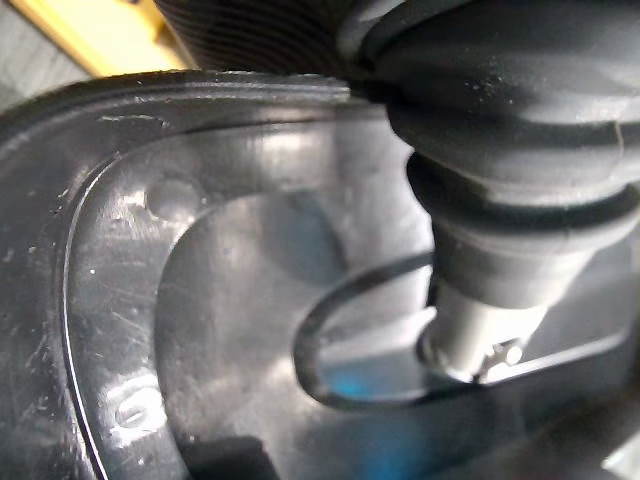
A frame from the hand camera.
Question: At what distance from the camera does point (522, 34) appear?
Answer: 43 mm

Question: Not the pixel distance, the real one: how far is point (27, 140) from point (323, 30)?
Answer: 80 mm

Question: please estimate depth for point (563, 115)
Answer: 55 mm

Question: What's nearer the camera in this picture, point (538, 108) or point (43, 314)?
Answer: point (538, 108)

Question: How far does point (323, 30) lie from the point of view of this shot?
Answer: 92 mm

